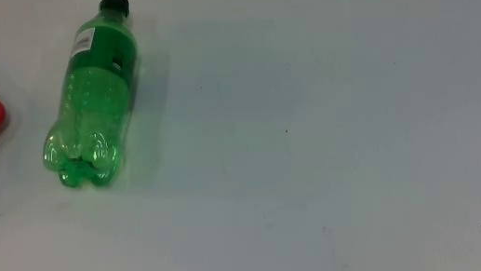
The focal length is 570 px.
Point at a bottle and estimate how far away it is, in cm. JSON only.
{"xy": [84, 142], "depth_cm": 46.9}
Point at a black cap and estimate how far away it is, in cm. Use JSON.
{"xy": [114, 2], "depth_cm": 59.8}
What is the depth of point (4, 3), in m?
0.678
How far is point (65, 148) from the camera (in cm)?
46.4
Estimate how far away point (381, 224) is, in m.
0.459
